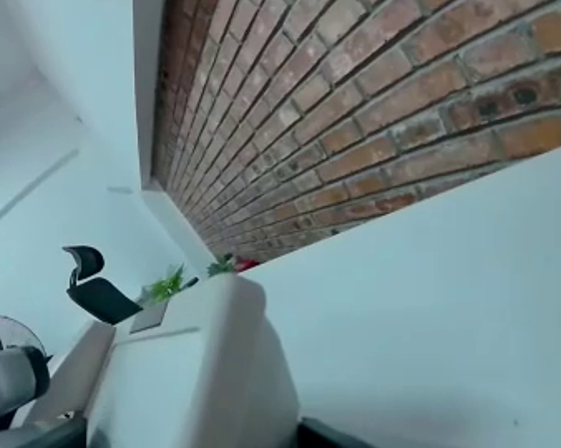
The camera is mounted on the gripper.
Let me know the depth of the surface at (x=224, y=269). (Unit: metres) Answer: 1.45
the surface at (x=312, y=380) vs the surface at (x=35, y=123), which is further away Answer: surface at (x=35, y=123)
What distance separates the surface at (x=224, y=269) from the surface at (x=312, y=380) in metres? Answer: 1.34
Has the surface at (x=110, y=208) got more than 1m of space between it and the camera? (Y/N) Answer: Y
